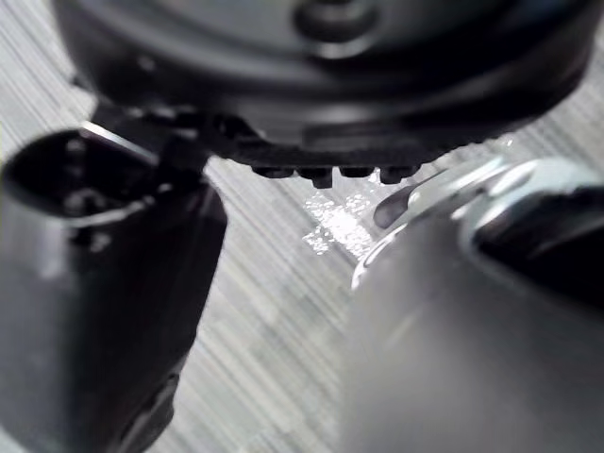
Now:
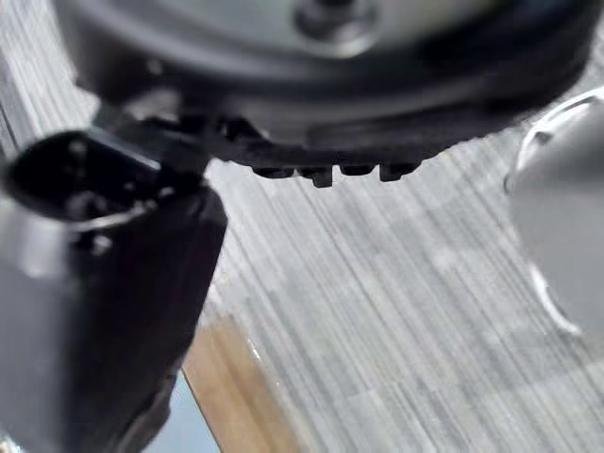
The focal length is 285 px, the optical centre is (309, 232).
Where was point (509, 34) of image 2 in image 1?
on the gripper
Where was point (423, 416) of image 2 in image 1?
out of view
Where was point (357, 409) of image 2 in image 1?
out of view
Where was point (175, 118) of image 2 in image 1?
on the gripper
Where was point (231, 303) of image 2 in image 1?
hidden
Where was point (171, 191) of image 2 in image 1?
on the gripper
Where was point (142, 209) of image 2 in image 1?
on the gripper
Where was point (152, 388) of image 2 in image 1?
on the gripper
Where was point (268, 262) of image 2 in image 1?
hidden
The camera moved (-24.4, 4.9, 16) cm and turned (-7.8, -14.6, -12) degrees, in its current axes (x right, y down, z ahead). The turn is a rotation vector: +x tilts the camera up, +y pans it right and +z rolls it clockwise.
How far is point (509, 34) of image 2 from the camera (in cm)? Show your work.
Match in image 1: it moves with the camera, so can't triangulate
Estimated depth ≈ 4.2 cm
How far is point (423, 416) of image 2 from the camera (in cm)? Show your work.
Match in image 1: out of view, so can't triangulate
Estimated depth ≈ 67.3 cm
